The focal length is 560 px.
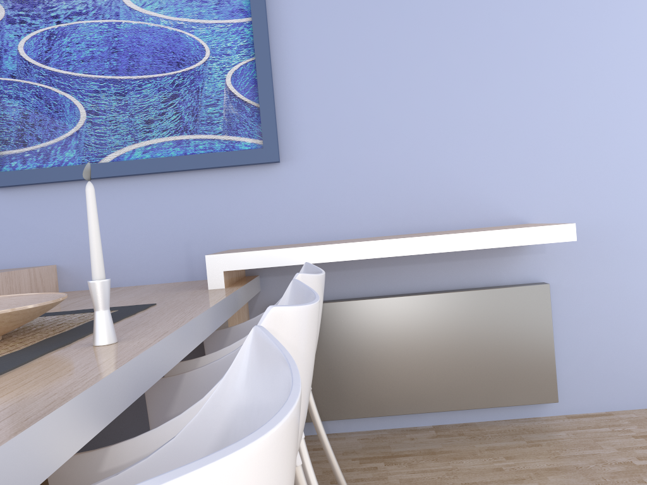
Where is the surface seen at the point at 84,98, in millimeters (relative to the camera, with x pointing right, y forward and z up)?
(-1006, 2358, 608)

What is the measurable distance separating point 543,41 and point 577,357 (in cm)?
136

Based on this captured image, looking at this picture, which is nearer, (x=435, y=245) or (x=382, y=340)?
(x=435, y=245)

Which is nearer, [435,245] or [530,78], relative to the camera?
[435,245]

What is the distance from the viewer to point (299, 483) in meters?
1.28

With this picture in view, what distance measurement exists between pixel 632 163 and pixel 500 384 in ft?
3.61

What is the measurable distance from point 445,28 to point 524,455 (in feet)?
5.71

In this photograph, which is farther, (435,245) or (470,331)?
(470,331)

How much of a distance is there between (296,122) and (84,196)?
3.19 ft

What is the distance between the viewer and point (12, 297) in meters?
1.40

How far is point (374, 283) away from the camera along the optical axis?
2.42 meters

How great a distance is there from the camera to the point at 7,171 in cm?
237

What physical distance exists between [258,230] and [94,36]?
1061 mm

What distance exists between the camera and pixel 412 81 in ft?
7.86

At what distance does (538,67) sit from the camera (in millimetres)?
2383

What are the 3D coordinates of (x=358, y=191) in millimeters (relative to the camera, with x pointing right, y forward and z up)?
(151, 2415, 219)

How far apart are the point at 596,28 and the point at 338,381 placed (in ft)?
6.07

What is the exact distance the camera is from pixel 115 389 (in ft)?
2.73

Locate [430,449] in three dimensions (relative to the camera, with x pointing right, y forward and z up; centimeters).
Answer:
(42, 219, -81)

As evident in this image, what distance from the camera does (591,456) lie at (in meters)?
2.01

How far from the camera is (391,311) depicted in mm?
2348
